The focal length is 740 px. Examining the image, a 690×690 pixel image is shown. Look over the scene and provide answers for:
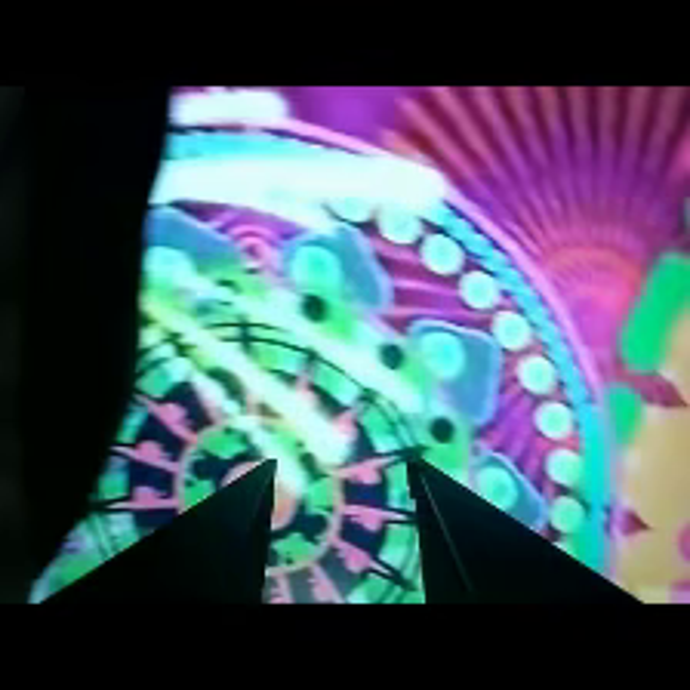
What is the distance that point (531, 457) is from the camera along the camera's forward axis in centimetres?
30.2

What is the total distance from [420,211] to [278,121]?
0.065 meters

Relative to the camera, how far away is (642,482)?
30.3 centimetres

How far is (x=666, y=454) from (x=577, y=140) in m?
0.131

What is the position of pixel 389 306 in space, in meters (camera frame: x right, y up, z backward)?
(0.027, 0.020, -0.295)

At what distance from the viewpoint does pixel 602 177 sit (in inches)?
11.35

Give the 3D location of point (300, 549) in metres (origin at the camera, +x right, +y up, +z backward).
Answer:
(-0.009, -0.079, -0.305)

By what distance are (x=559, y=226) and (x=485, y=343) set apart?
0.054m

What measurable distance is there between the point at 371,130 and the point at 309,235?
0.047m

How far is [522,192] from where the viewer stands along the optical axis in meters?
0.289

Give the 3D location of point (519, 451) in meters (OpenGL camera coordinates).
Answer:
(0.080, -0.038, -0.302)

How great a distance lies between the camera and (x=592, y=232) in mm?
291

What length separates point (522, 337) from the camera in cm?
29.6

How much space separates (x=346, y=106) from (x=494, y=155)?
0.060 m

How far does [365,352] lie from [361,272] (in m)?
0.032

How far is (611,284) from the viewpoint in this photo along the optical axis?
0.293 m

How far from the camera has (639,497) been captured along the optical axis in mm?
304

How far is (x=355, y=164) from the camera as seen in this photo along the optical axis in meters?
0.288
